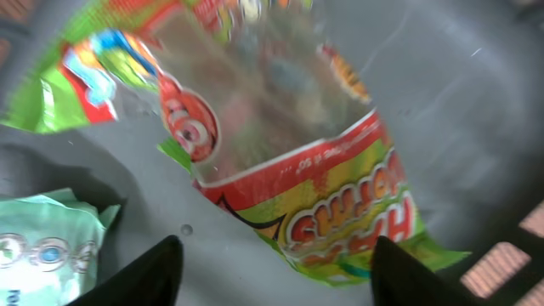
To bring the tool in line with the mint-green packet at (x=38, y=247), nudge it left.
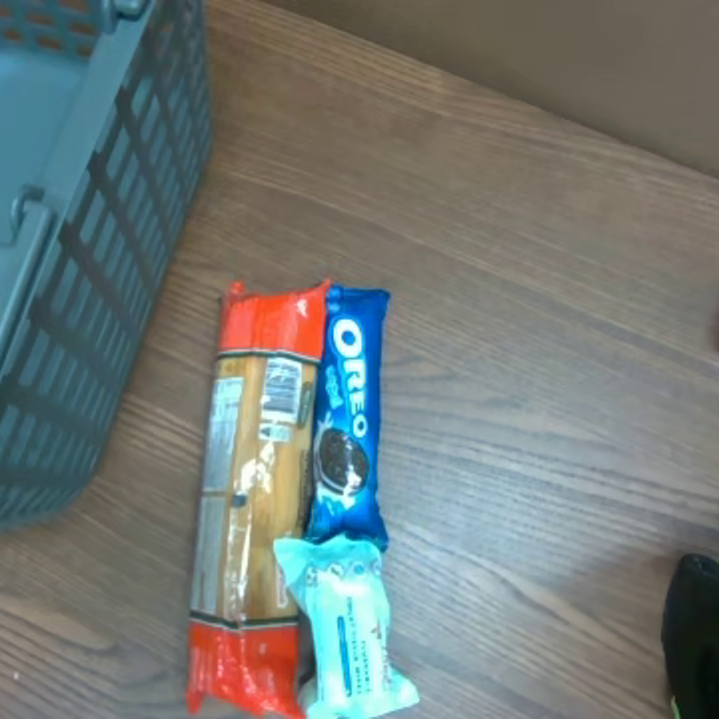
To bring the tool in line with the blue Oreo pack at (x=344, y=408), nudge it right.
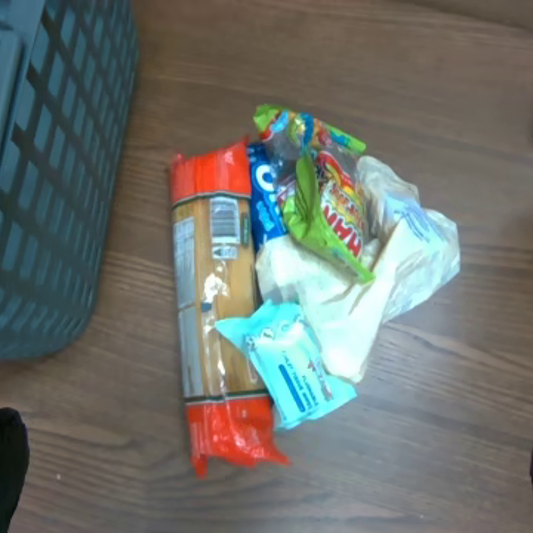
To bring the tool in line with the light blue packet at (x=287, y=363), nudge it right.
